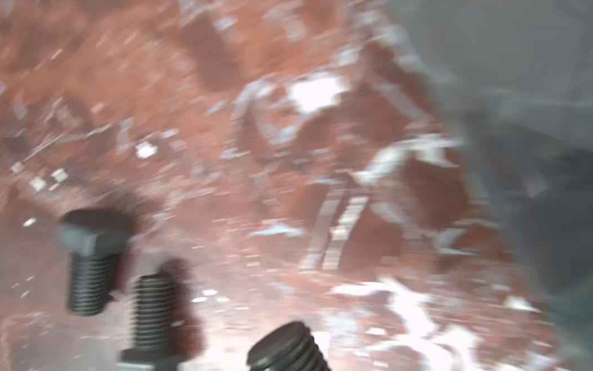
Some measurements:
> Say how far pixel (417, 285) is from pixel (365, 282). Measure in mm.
23 millimeters
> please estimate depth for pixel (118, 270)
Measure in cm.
18.1 centimeters
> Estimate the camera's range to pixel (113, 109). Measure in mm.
180 millimeters
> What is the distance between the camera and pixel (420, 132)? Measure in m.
0.154 meters
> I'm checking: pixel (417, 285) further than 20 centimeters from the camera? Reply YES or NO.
NO
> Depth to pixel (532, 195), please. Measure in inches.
5.7 inches
